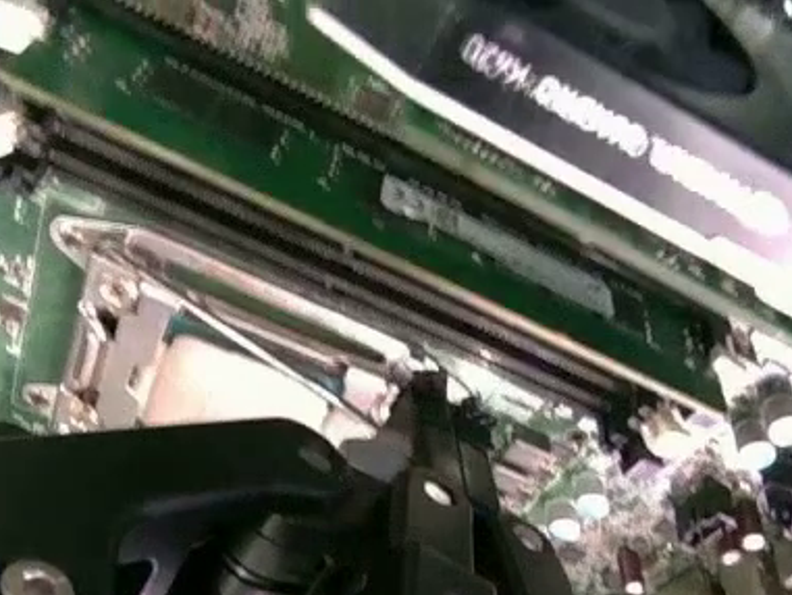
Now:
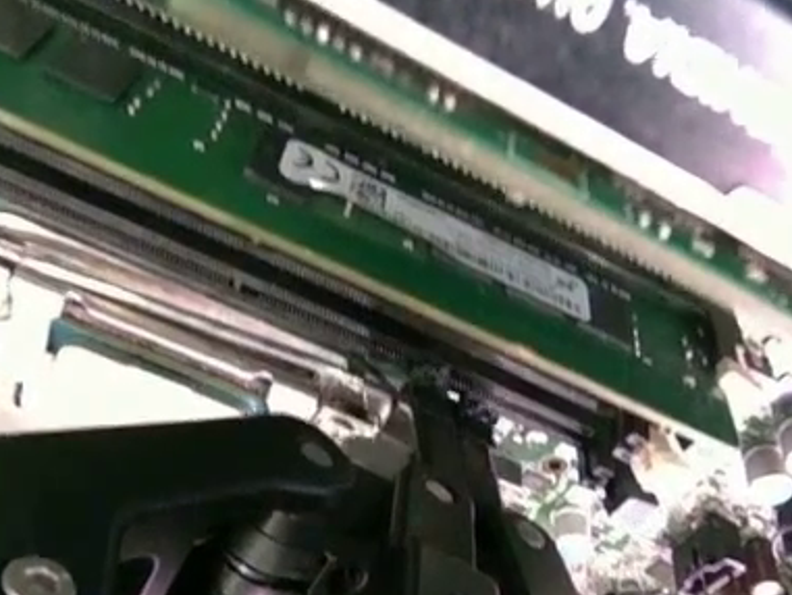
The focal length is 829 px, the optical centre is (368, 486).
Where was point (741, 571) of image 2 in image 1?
[732, 525]
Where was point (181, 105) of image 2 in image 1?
[305, 150]
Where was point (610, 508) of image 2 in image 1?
[624, 468]
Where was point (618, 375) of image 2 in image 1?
[633, 358]
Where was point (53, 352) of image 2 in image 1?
[167, 342]
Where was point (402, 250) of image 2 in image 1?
[470, 262]
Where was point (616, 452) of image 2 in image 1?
[630, 422]
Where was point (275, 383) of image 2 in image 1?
[351, 367]
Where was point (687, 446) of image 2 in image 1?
[687, 415]
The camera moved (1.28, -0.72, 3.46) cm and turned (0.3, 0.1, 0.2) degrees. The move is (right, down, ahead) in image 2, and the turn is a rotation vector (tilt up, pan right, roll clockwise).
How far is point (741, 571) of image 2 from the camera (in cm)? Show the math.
In image 1: (732, 525)
Lens distortion: small
With the camera's turn undone = (732, 525) rotated by (-0.3, -0.1, -0.2) degrees = (731, 528)
Shift in y = 528 - 571 = -43 px
Pixels from centre = 528 - 486 = 42 px
Depth = (focal length × move down - pixels from centre × move ahead) / shift = (829 × (-0.72) - 42 × 3.46) / (-43) = (-596.88 - 145.32) / (-43) = -742.2 / (-43) = 17.3 cm
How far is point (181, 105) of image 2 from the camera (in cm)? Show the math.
In image 1: (305, 150)
Lens distortion: small
With the camera's turn undone = (305, 150) rotated by (-0.3, -0.1, -0.2) degrees = (303, 155)
Shift in x = 303 - 181 = 122 px
Pixels from centre = 303 - 368 = -65 px
Depth = (focal length × move right - pixels from centre × move ahead) / shift = (829 × 1.28 - (-65) × 3.46) / 122 = (1061.12 - (-224.9)) / 122 = 1286.02 / 122 = 10.5 cm
